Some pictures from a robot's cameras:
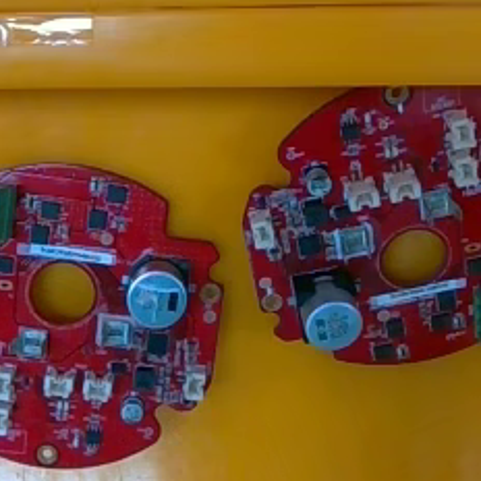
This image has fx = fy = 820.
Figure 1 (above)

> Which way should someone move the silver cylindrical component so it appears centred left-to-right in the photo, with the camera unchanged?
Right
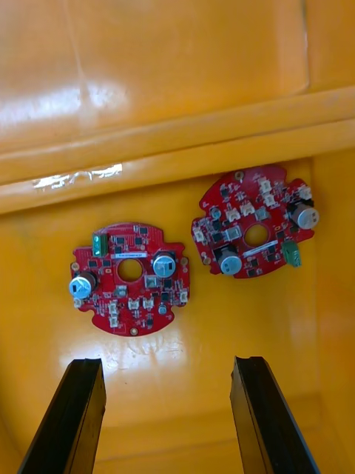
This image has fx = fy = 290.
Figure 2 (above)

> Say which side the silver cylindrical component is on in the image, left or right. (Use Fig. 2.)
Right
